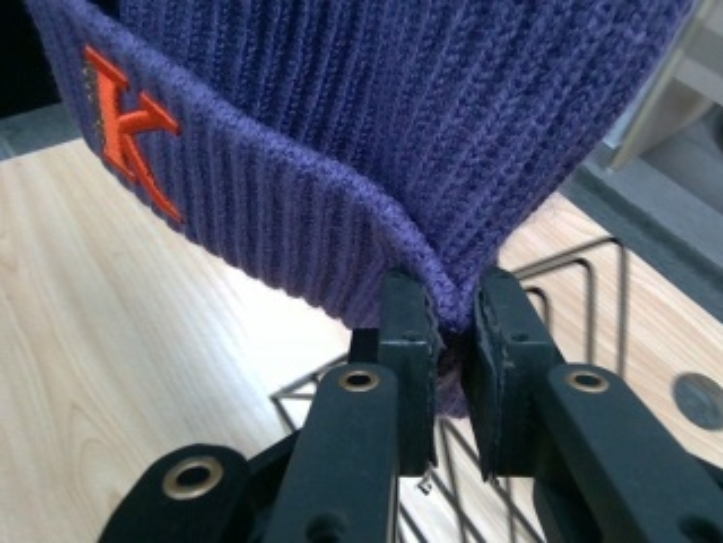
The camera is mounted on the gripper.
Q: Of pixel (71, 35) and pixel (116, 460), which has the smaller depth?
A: pixel (71, 35)
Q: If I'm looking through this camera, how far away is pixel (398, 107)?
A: 11.0 centimeters
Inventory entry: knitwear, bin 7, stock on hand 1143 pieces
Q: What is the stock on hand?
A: 1143 pieces
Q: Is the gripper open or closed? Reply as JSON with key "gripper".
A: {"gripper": "closed"}
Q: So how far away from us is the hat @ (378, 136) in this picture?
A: 13.5 centimeters
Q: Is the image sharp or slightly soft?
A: Slightly soft and grainy
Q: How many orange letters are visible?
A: Just one
